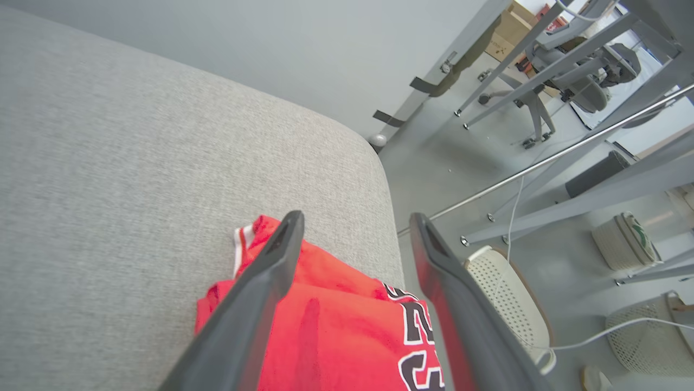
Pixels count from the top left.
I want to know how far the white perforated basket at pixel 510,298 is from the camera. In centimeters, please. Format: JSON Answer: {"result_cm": 77.8}
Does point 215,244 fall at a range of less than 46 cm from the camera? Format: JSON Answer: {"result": true}
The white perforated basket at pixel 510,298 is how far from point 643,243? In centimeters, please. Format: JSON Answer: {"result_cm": 117.6}
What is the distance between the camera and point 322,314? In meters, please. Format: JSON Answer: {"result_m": 0.187}
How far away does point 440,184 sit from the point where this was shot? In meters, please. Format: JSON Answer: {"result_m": 1.180}
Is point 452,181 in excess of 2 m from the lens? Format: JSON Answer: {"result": false}
